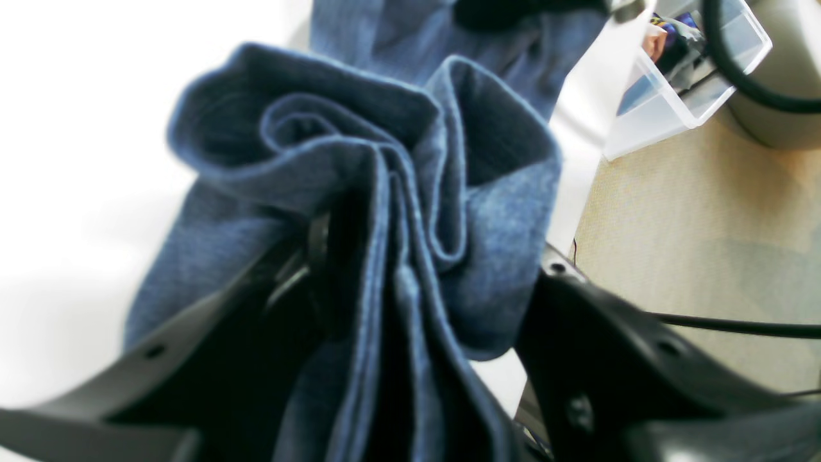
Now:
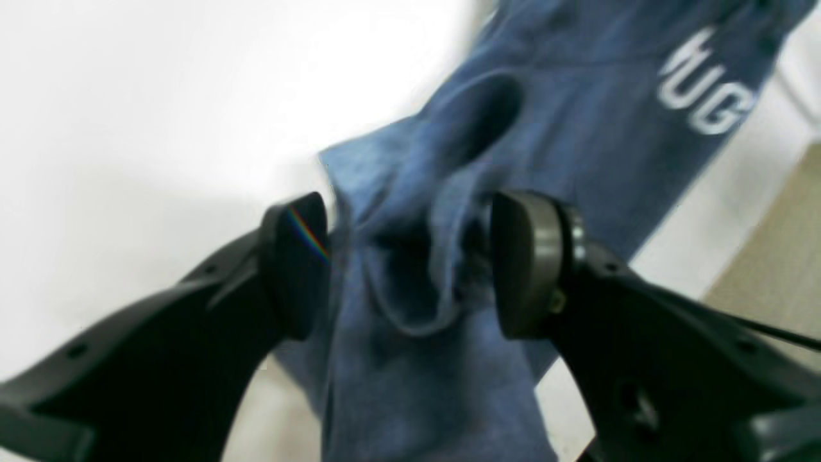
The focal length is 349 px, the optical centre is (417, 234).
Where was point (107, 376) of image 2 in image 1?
on the gripper
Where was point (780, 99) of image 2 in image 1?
[565, 141]
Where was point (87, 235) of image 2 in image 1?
out of view
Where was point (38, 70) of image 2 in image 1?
out of view
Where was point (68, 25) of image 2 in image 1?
out of view
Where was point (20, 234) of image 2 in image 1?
out of view
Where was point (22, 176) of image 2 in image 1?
out of view
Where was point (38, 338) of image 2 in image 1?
out of view
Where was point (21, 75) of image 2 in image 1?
out of view
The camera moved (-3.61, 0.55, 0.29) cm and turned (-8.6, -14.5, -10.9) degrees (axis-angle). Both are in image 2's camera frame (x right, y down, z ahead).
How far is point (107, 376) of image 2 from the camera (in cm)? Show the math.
In image 1: it moves with the camera, so can't triangulate
Depth by eye ≈ 5.1 cm
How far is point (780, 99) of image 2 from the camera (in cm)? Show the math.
In image 1: (565, 141)
Lens distortion: too large to triangulate
Depth by eye ≈ 20.8 cm
